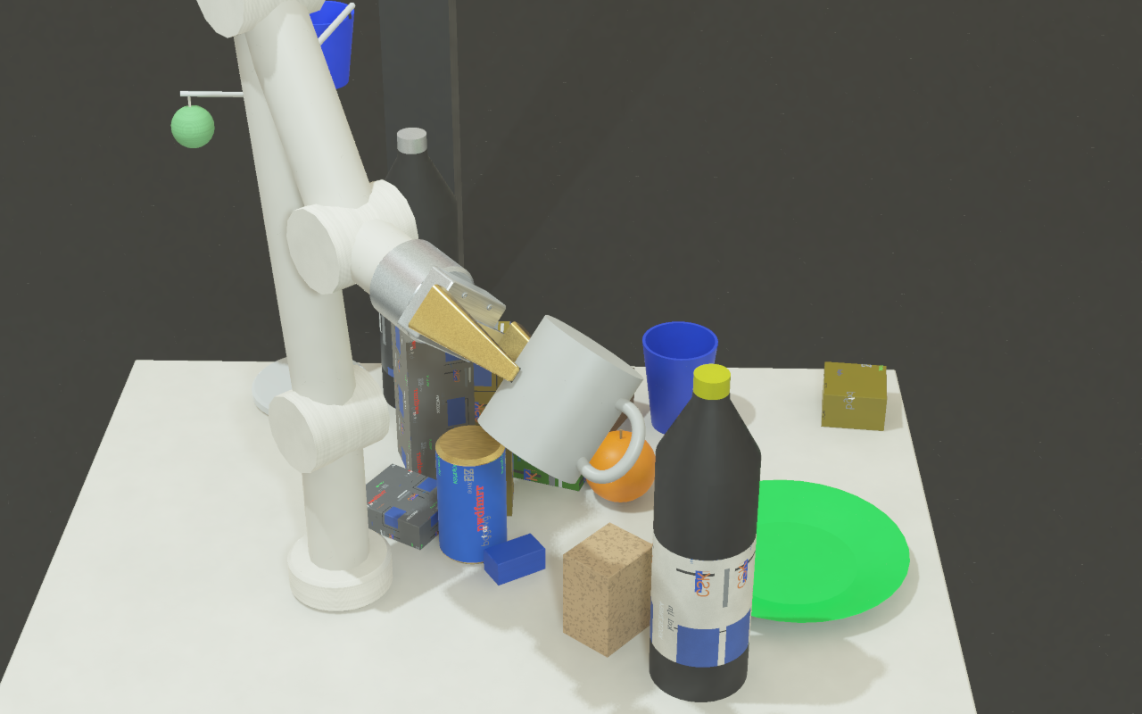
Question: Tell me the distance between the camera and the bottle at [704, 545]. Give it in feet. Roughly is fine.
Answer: 5

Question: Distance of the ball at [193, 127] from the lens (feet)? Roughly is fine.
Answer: 6

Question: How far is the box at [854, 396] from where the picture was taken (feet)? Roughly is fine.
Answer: 7

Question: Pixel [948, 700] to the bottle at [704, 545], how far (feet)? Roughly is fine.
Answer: 1

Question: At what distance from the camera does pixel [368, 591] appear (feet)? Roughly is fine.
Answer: 6

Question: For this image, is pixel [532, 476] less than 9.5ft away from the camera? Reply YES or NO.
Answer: YES

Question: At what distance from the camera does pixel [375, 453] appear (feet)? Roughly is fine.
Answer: 7

